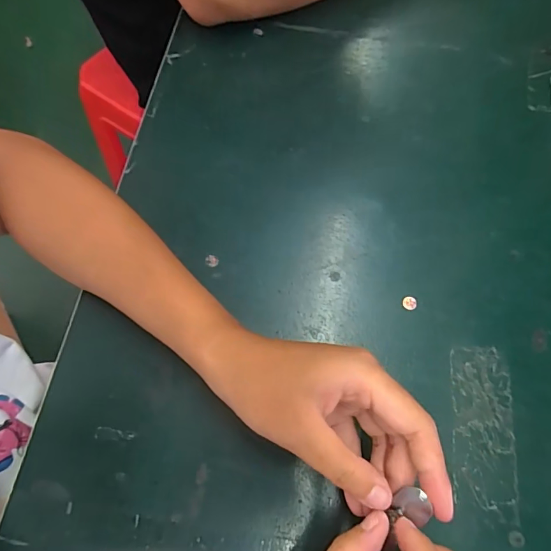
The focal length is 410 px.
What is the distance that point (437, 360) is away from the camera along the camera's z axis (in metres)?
0.29

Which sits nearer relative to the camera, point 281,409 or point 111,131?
point 281,409

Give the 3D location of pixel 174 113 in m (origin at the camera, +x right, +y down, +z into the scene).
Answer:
(-0.089, -0.143, 0.385)

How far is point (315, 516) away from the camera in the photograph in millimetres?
250

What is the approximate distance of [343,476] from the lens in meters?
0.19

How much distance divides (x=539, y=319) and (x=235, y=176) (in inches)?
10.43

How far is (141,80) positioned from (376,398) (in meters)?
0.64

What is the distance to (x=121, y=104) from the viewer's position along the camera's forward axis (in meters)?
0.78

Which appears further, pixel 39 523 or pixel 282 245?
pixel 282 245

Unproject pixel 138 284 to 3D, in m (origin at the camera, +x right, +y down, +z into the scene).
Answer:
(-0.082, 0.006, 0.252)

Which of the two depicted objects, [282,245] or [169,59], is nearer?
[282,245]

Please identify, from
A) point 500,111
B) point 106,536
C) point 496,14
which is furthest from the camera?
point 496,14

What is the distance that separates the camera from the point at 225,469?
0.26 metres

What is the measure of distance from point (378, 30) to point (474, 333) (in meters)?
0.32

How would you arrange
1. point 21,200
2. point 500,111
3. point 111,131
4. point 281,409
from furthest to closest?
point 111,131 > point 500,111 > point 21,200 > point 281,409

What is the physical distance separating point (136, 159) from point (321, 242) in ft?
0.56

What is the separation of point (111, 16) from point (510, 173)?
22.05 inches

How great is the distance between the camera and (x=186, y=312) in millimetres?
239

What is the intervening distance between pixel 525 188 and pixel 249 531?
346mm

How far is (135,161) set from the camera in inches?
14.16

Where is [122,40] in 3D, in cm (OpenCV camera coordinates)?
(-21.6, -33.0, 62.3)

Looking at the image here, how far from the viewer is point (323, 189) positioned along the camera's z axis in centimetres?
34.9

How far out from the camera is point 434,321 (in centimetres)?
30.1
